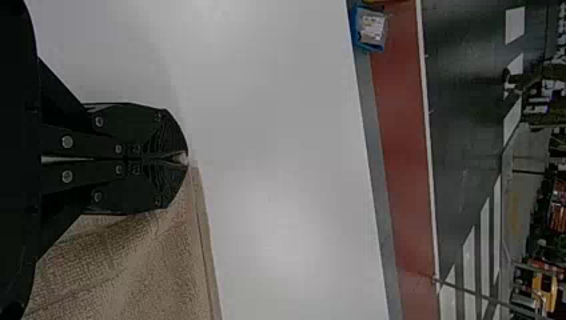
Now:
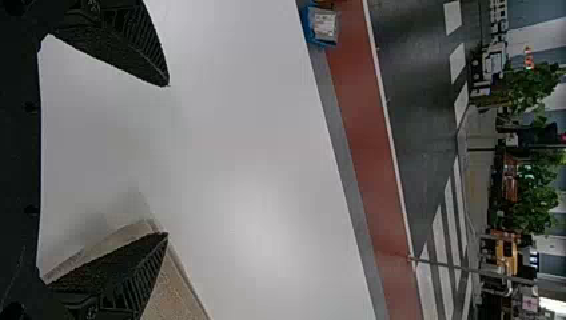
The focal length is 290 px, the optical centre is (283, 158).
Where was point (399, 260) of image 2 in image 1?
[423, 280]
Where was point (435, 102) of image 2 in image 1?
[483, 116]
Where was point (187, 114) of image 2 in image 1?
[207, 142]
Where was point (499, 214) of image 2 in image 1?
[541, 243]
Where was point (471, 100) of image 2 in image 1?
[524, 117]
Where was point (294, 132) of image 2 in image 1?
[329, 162]
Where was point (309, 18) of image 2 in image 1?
[356, 19]
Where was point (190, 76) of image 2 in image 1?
[215, 98]
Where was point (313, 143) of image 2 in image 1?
[349, 173]
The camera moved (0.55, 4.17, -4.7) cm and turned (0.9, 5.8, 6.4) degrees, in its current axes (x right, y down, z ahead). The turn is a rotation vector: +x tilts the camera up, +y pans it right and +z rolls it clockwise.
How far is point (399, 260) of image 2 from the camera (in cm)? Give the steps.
Match in image 1: (423, 280)
Lens distortion: small
Without the rotation = (423, 280) rotated by (-0.9, -5.8, -6.4) degrees = (401, 266)
Parallax in y = 266 - 260 = 6 px, too small to triangulate
Depth by eye ≈ 310.4 cm
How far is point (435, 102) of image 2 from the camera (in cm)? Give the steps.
Match in image 1: (483, 116)
Lens distortion: small
Without the rotation = (483, 116) rotated by (-0.9, -5.8, -6.4) degrees = (437, 104)
Parallax in x = 437 - 435 = 2 px, too small to triangulate
Depth by eye ≈ 451.7 cm
